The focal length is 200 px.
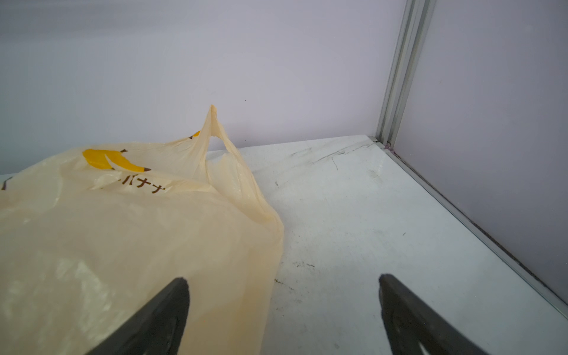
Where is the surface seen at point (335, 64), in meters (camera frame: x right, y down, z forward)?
(0.102, -0.186, 0.369)

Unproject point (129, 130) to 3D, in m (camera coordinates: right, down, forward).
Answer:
(-0.285, -0.072, 0.375)

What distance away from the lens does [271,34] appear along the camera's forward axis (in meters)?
0.330

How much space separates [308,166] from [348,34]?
0.226m

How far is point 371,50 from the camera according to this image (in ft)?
1.201

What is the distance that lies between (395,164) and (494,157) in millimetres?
116

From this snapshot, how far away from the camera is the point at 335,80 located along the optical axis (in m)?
0.384

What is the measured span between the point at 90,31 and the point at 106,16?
0.033 metres

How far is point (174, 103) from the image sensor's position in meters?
0.363

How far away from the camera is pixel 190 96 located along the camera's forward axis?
36.1 centimetres

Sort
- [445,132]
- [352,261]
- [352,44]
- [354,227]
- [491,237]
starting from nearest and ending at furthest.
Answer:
[352,261], [354,227], [491,237], [445,132], [352,44]

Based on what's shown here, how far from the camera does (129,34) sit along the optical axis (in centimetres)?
30.4

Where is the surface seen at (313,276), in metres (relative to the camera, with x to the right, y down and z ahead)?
(0.032, 0.097, 0.197)

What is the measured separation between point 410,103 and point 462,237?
251 mm

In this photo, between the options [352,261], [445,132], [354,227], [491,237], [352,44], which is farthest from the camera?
[352,44]

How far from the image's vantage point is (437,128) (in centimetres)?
33.6

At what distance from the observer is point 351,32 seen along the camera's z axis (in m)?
0.346

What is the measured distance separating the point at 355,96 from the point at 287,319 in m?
0.383

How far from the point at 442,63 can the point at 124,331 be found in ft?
1.456

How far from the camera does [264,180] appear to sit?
0.318 metres

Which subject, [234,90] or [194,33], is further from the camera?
[234,90]

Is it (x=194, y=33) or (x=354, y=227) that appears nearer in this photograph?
(x=354, y=227)

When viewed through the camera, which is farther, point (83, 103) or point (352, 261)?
point (83, 103)
